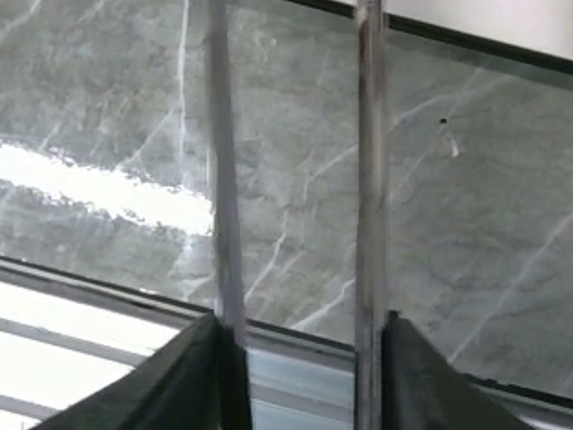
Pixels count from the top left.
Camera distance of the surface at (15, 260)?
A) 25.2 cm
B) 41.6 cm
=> A
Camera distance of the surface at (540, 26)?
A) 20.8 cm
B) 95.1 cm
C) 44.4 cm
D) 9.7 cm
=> A
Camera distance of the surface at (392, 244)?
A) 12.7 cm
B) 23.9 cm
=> B
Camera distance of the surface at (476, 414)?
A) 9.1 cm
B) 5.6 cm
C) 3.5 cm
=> A
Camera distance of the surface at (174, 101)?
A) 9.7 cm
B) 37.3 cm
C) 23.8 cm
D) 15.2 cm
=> C
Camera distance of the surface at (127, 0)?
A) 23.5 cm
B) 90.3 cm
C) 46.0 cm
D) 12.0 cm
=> A
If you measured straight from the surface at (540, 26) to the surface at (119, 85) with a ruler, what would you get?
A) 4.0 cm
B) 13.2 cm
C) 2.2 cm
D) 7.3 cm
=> B
